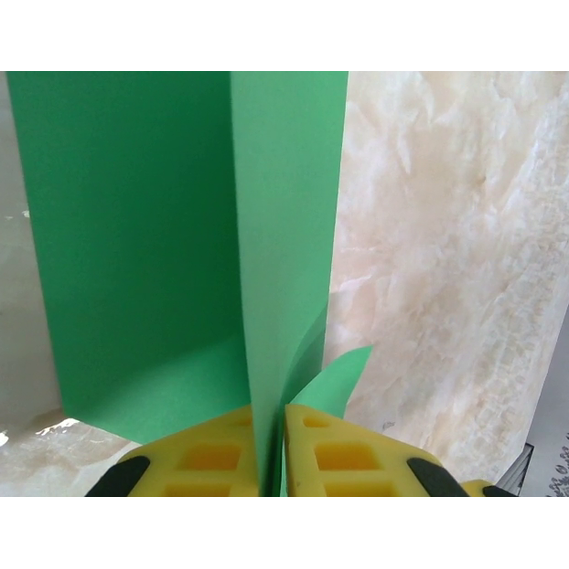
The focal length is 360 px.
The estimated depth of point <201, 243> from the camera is 10.4 centimetres.
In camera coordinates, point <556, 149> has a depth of 29.5 centimetres.
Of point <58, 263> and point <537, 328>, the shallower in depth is point <58, 263>.
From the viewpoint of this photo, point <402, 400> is 21.9 centimetres away.
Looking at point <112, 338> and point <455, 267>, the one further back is point <455, 267>.
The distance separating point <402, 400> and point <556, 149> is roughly 24.5 centimetres.
